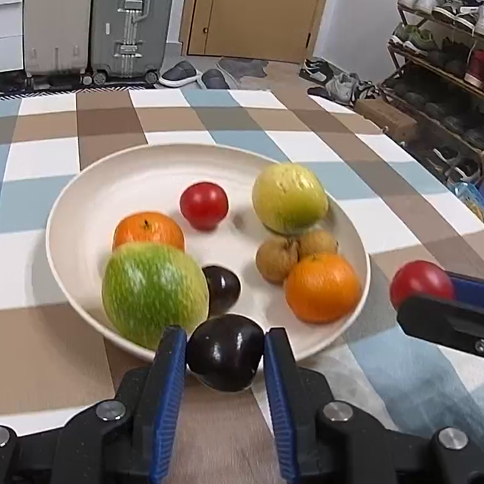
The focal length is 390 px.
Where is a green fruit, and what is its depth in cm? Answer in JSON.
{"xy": [153, 284], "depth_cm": 16.1}
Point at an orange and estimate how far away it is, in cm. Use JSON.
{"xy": [323, 287], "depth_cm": 19.9}
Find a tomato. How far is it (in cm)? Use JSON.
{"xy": [202, 203], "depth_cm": 24.9}
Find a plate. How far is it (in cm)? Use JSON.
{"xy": [146, 178], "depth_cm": 28.8}
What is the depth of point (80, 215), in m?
0.240
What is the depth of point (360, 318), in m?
0.231
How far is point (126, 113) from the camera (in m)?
0.394
